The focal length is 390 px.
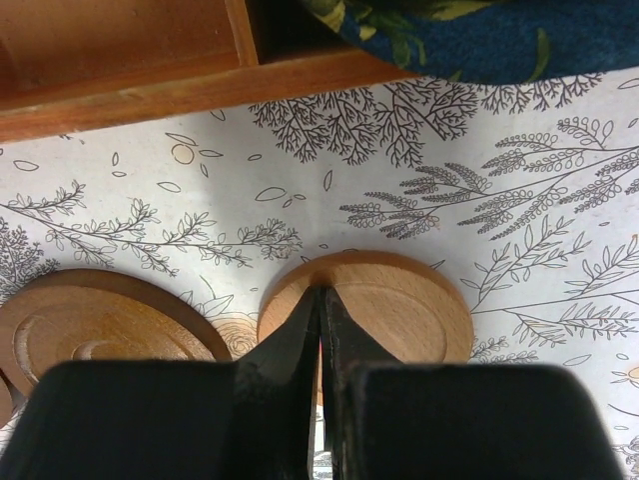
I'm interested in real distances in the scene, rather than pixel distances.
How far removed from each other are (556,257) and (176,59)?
14.3 centimetres

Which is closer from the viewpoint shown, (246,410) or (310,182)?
(246,410)

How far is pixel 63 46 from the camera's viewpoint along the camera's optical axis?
0.111 meters

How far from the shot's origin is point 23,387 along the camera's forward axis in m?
0.189

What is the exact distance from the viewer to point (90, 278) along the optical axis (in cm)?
15.5

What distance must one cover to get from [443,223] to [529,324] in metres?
0.063

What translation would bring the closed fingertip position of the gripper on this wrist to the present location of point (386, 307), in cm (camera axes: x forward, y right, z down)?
(0.1, 2.5, 0.6)

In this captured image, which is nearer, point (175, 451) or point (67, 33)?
point (175, 451)

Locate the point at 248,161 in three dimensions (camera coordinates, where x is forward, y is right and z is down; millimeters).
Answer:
(130, -25, -28)

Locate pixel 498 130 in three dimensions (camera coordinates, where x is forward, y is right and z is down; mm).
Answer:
(119, 54, -35)

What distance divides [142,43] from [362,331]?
0.328 ft

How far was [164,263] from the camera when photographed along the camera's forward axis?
156mm

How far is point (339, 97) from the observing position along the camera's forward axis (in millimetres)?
117

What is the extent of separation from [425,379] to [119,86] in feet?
0.254

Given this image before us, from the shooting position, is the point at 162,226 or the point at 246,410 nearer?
the point at 246,410

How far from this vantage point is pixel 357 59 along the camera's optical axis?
6.7 cm

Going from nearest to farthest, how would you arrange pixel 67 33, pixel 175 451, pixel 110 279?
1. pixel 175 451
2. pixel 67 33
3. pixel 110 279

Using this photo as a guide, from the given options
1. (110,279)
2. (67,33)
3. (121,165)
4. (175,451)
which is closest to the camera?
(175,451)

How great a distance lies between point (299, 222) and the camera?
0.142 metres

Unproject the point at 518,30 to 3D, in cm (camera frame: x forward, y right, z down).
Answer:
(5.7, 2.9, -3.2)

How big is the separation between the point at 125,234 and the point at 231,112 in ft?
0.218

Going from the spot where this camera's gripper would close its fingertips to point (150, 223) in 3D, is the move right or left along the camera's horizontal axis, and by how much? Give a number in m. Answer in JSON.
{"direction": "left", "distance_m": 0.064}

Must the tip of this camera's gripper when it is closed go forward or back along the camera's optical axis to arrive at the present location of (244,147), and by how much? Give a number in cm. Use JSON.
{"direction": "back", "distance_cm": 2.2}

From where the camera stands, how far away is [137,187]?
138 mm

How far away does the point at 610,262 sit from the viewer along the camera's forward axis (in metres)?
0.142

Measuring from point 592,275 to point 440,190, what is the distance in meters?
0.070

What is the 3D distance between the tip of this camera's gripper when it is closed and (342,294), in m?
0.008
